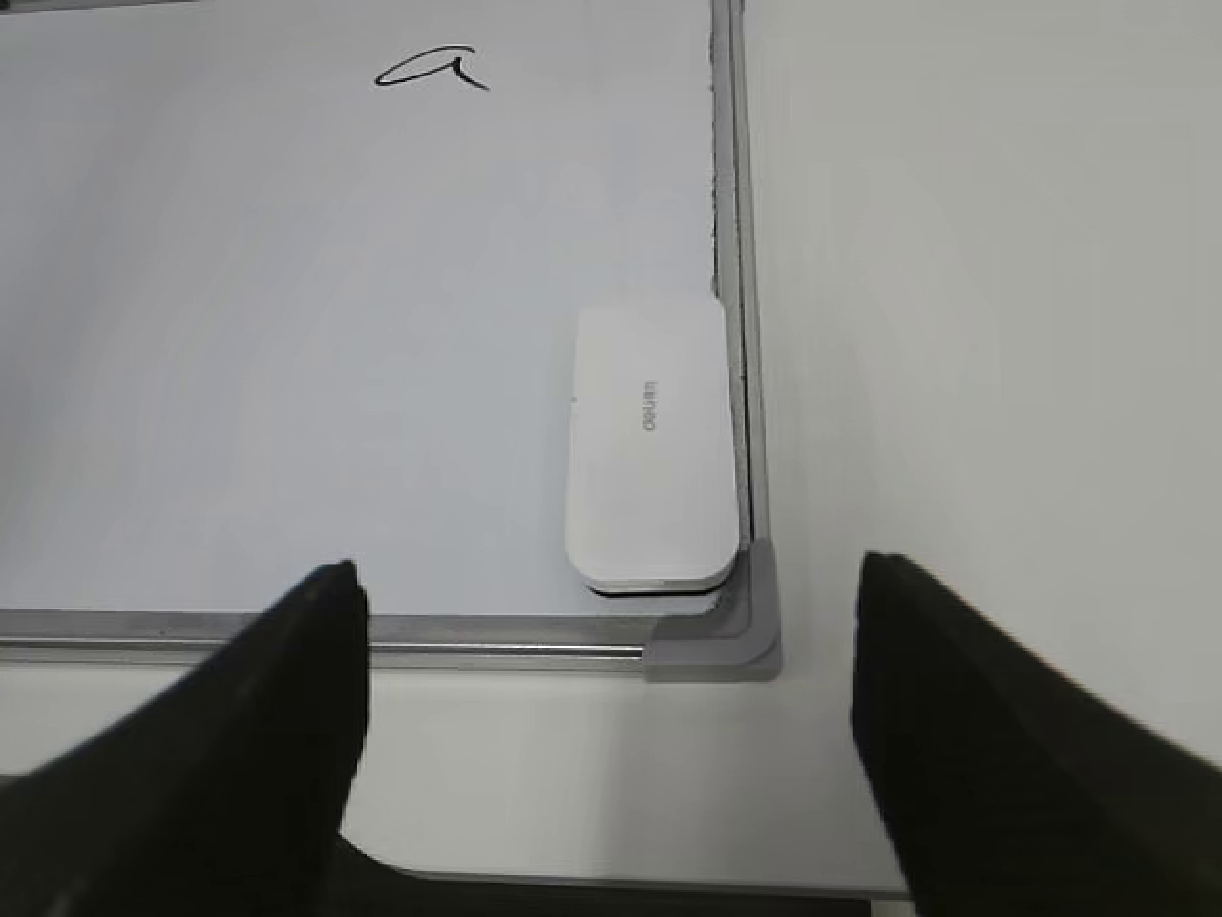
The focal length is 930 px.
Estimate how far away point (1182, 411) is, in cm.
38.2
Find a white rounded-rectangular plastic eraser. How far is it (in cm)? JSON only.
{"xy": [652, 514], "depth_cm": 34.0}
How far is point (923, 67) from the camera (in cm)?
50.9
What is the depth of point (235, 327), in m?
0.44
